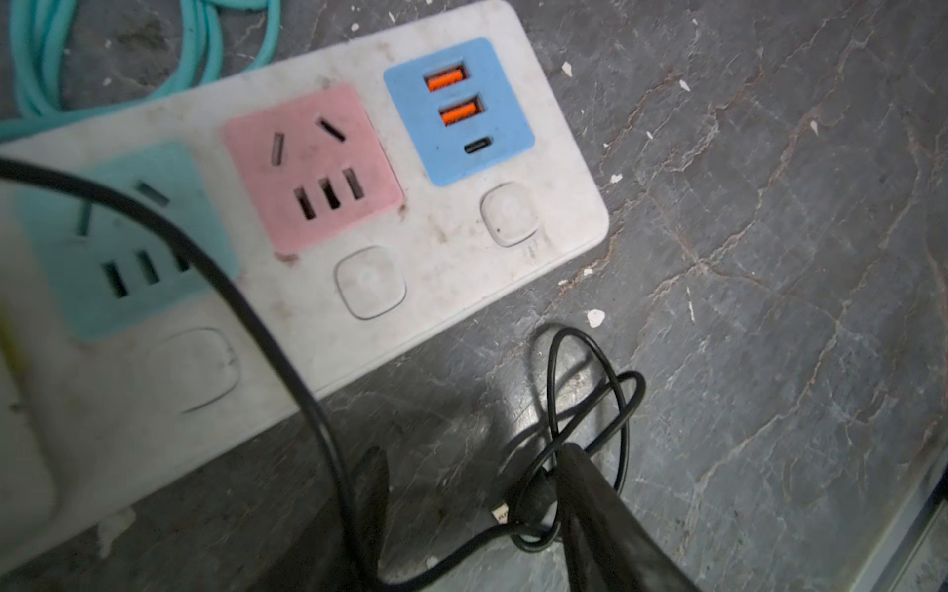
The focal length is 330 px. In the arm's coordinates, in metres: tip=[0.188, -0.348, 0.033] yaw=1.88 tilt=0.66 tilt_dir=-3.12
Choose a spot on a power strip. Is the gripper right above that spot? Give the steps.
Power strip: pixel (376, 177)
Spot straight below the gripper: (458, 449)
Gap right in the picture ≈ -0.028 m
Gap up in the picture ≈ 0.074 m
Picture right, in the arm's axes = (cos(yaw), sin(yaw)) = (cos(1.88), sin(1.88)) = (-0.304, 0.953)
Picture up, in the arm's axes = (-sin(yaw), cos(yaw)) = (-0.953, -0.304)
Move = gap right * picture right + gap up * picture up = -0.028 * (-0.304, 0.953) + 0.074 * (-0.953, -0.304) = (-0.062, -0.049) m
New position = tip + move = (0.188, -0.348) + (-0.062, -0.049) = (0.126, -0.397) m
Distance to move = sqrt((-0.062)^2 + (-0.049)^2) = 0.079 m
Lined up (within 0.02 m)? 0.079 >= 0.02, so no
